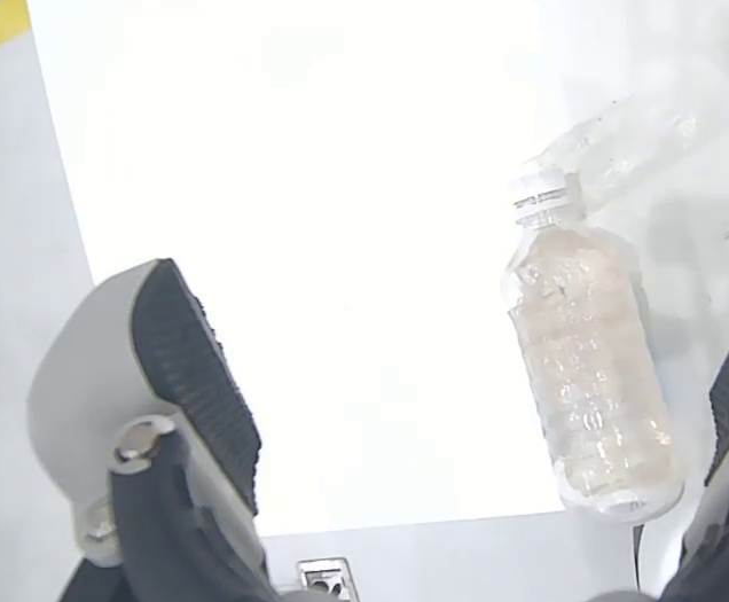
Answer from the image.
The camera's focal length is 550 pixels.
[request] which is deeper the point at <111, 140> or the bottle seen at <588, 377>
(A) the point at <111, 140>
(B) the bottle seen at <588, 377>
[reply] (A) the point at <111, 140>
[request] In terms of distance to the camera, which is greater: the point at <433, 539> or the point at <408, 17>?
(A) the point at <433, 539>
(B) the point at <408, 17>
[reply] (A) the point at <433, 539>
[request] Guess how far the point at <697, 345> is from the lens.
(A) 47 centimetres
(B) 16 centimetres
(C) 28 centimetres
(D) 79 centimetres
[reply] (C) 28 centimetres
[request] Hey, which is nearer the camera, the point at <538, 569> or the point at <62, 556>?
(A) the point at <538, 569>
(B) the point at <62, 556>
[reply] (A) the point at <538, 569>
[request] What's the camera depth reading for the point at <690, 473>?
(A) 29 centimetres
(B) 20 centimetres
[reply] (A) 29 centimetres
[request] how far away is the point at <62, 556> from the point at <538, 569>
(A) 114 centimetres
(B) 53 centimetres
[reply] (A) 114 centimetres
